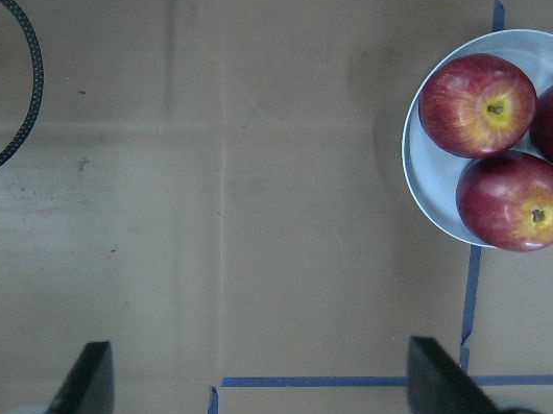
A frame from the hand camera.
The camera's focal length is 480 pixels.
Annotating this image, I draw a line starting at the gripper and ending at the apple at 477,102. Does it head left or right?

Right.

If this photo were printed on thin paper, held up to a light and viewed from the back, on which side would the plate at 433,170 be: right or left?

Left.

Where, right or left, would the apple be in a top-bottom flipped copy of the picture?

Right.

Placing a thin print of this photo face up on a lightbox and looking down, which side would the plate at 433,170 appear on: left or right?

Right.

